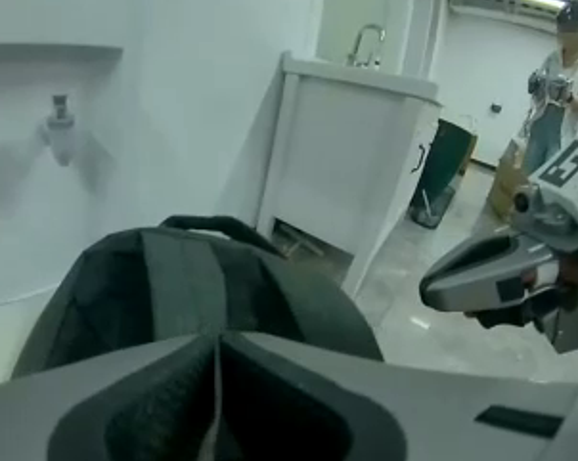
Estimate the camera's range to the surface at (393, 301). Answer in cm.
Estimated at 122.5 cm.
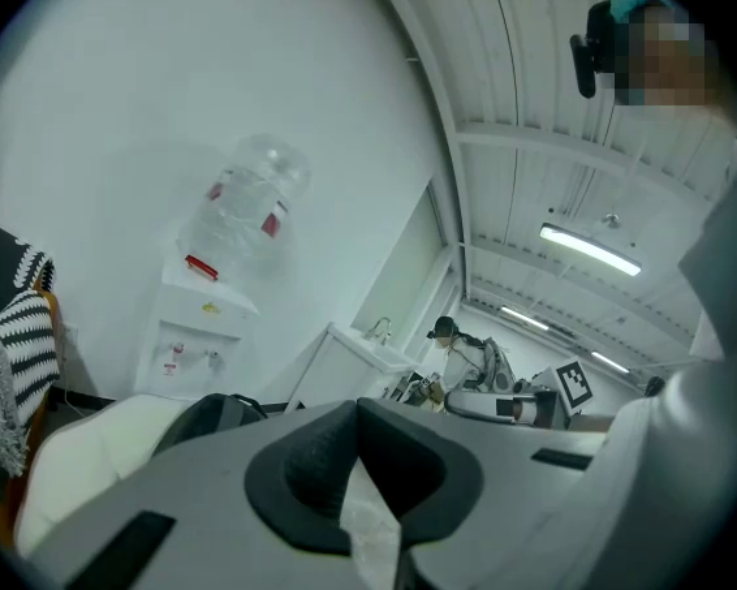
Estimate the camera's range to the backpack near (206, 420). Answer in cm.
Estimated at 36.3 cm.
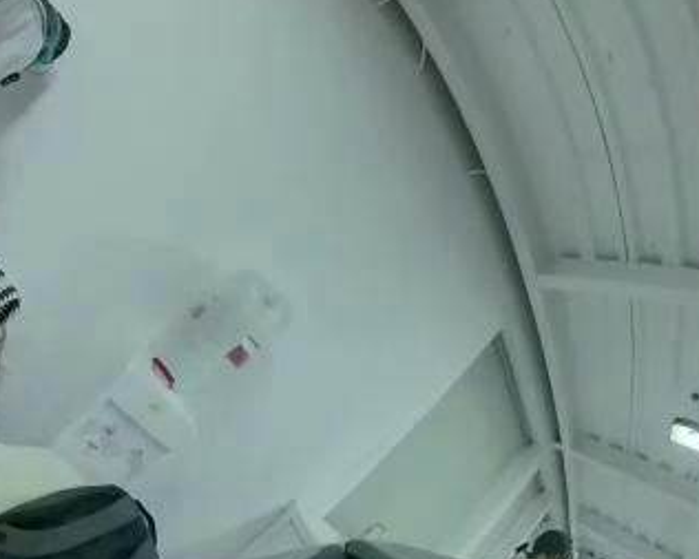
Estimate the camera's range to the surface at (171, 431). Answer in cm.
Estimated at 85.1 cm.
